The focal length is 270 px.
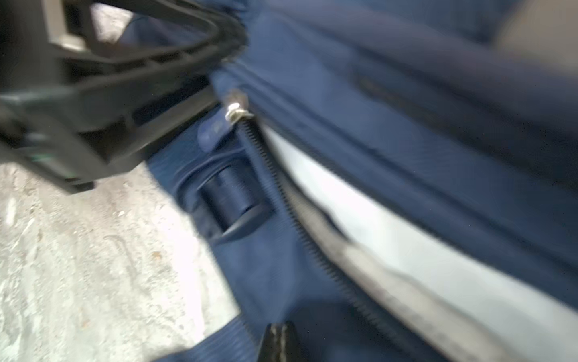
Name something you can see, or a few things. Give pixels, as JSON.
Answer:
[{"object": "zip", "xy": [284, 197]}]

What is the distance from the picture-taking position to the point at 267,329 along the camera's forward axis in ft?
0.28

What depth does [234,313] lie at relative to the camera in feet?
0.46

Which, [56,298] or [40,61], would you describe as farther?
[56,298]

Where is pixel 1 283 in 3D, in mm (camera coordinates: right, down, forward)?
(-237, 79, 211)

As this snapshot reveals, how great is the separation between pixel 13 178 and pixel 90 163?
25.0 cm

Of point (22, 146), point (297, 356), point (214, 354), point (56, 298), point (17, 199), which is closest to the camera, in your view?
point (297, 356)

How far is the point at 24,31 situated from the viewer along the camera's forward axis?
0.09 metres

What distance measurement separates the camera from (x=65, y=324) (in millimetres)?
174

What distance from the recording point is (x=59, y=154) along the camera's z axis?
105 mm

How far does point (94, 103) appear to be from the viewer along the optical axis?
9.4 cm

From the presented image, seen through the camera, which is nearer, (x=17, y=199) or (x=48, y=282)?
(x=48, y=282)

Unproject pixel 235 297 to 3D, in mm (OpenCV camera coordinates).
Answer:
(-28, 56, 137)

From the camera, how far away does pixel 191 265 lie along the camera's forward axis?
15.9cm

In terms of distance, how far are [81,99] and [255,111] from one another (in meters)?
0.06

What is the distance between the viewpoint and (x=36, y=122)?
0.09 m

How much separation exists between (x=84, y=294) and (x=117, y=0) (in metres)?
0.17
